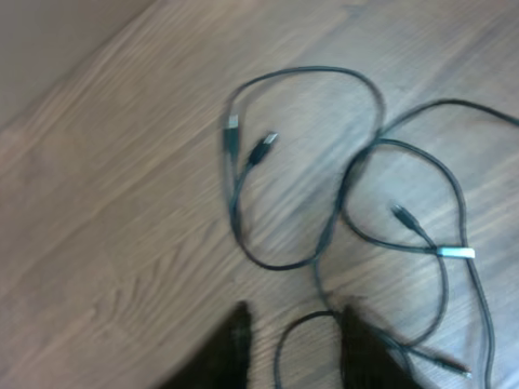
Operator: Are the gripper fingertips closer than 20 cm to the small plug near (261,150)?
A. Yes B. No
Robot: B
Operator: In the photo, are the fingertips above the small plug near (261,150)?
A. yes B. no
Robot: B
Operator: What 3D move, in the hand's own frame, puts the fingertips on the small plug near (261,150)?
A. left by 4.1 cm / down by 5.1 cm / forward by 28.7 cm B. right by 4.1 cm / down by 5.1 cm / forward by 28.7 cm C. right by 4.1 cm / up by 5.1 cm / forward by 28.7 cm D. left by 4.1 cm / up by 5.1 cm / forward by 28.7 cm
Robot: A
